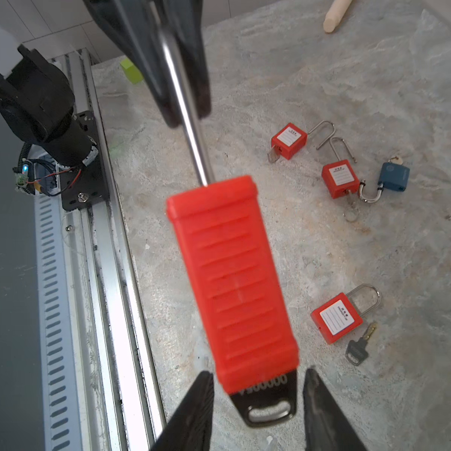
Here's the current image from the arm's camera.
Turn the image a quarter turn counterclockwise. Which of the blue padlock or the loose key seen at [357, 350] would then be further left? the blue padlock
Which border of the frame, left or right, lies furthest from the blue padlock? left
Measuring the blue padlock's sideways offset from the gripper along the camera's left-to-right axis, is it positive or negative? positive
